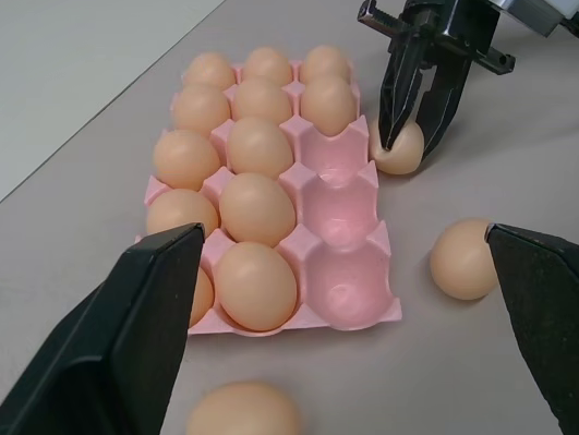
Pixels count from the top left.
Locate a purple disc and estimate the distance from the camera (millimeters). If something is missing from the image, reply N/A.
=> N/A
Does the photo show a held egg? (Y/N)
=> Y
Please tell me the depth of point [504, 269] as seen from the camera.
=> 94mm
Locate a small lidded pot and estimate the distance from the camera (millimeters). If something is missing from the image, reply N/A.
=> N/A
